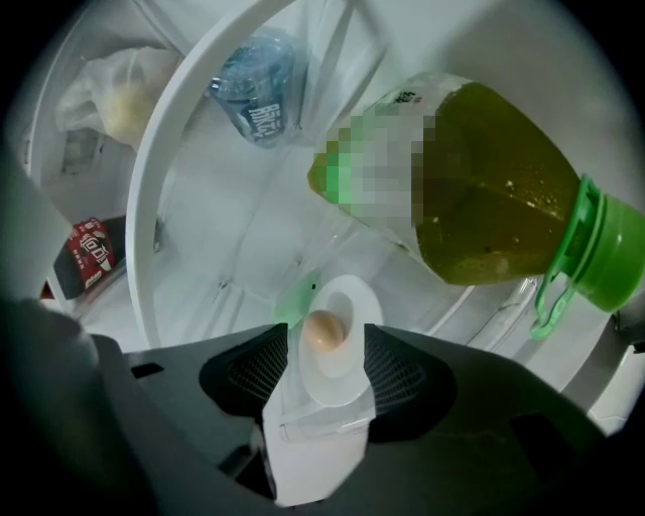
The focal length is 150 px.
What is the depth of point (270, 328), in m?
0.086
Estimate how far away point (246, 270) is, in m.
0.355
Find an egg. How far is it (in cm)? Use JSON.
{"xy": [324, 331], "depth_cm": 16.0}
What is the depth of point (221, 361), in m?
0.043
